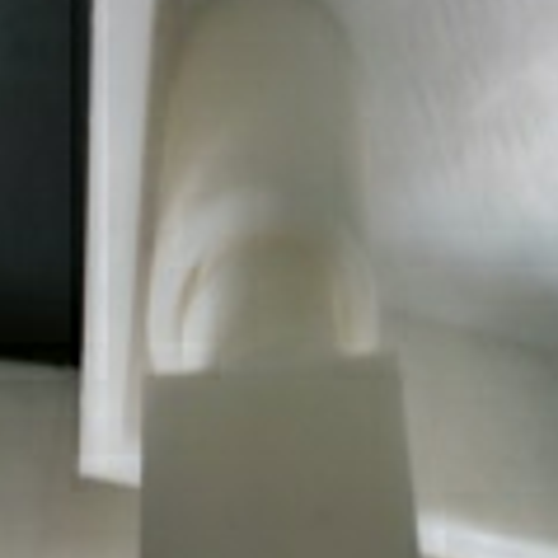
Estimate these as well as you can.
how far away is the spot at x=363, y=541 from the camera in this shot
[cm] Just the number.
Answer:
8.1
The spot at x=541, y=518 — depth (cm)? Just the number.
Answer:
13.3
depth of the spot at x=77, y=255
[cm] Just the number.
Answer:
14.3
Distance of the spot at x=457, y=466 from the lens (cm)? Just the number.
Answer:
13.3
How far is it from the spot at x=382, y=255 over to the spot at x=541, y=518 (cm)? Just the number.
Answer:
3.8
I'd like to know which is nearer the camera: the spot at x=77, y=157 or the spot at x=260, y=105.
Answer:
spot at x=260, y=105
is the camera less than 6 centimeters away from the spot at x=382, y=255
Answer:
Nope
